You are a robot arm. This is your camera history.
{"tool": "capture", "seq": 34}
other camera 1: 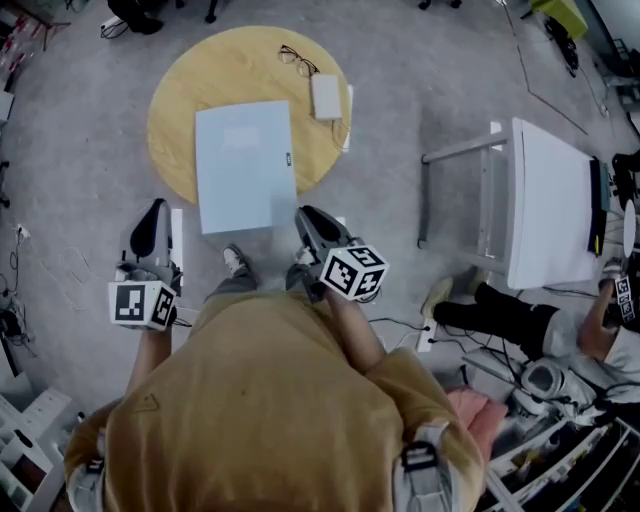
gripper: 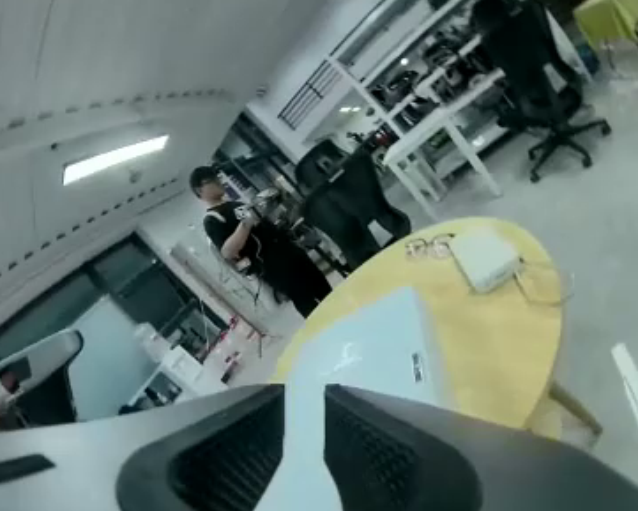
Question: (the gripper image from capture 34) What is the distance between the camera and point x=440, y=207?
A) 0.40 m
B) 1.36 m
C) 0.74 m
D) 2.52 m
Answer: D

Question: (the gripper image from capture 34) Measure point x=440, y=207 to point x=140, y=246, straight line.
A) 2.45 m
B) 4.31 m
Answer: B

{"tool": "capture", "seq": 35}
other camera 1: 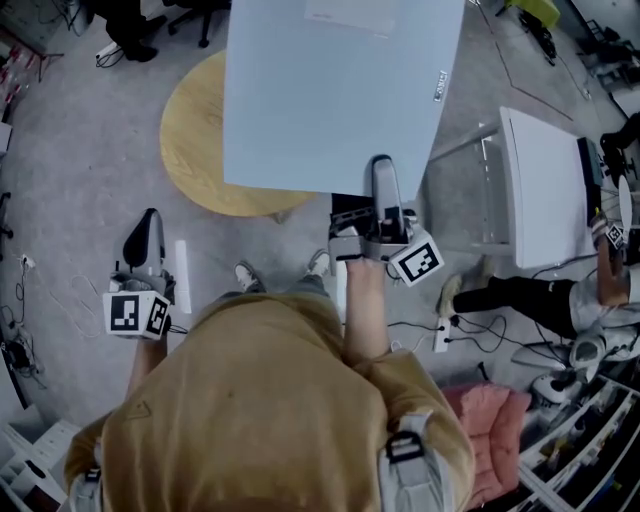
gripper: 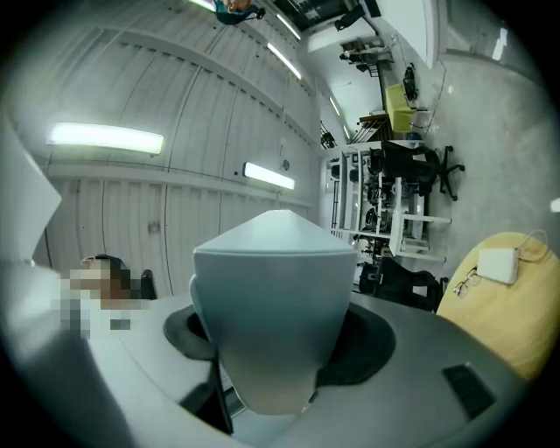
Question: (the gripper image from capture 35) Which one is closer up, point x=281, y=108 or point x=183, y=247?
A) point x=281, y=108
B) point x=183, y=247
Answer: B

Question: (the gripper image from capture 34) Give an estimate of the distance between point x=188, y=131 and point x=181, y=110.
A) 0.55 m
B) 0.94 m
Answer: B

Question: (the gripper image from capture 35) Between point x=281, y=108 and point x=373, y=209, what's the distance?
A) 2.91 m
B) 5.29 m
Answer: A

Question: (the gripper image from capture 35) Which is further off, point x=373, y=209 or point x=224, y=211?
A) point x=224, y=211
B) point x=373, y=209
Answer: B

